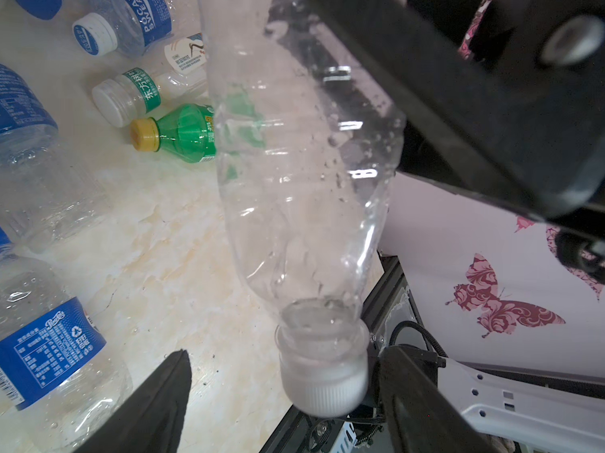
distance left right from fingers to the bottle cap at column 92, row 30, in centimeters? No need to be exact.

Around 17 centimeters to the left.

Find the gripper-frame vertical offset from the pointing axis to the yellow-capped green bottle at column 181, row 132. Answer in centimeters. No need to be exact.

Offset is 3 centimeters up.

What's the forward offset of the white-capped bottle at column 127, row 95 from the fingertips along the tool axis, in centimeters? No need to be exact.

Estimated 22 centimeters.

Along the line the hand is pointing, how far ahead of the fingertips does the yellow-capped green bottle at column 181, row 132 lie, in centimeters? No need to be exact.

23 centimeters ahead.

How far in the gripper's pointing direction does the blue-capped bottle at column 42, row 349 lie beyond the fingertips, in centimeters? No need to be exact.

Still 6 centimeters.

distance from camera to the bottle cap at column 92, row 30, in centimeters? No need to be exact.

The camera is 25 centimeters from the bottle cap at column 92, row 30.

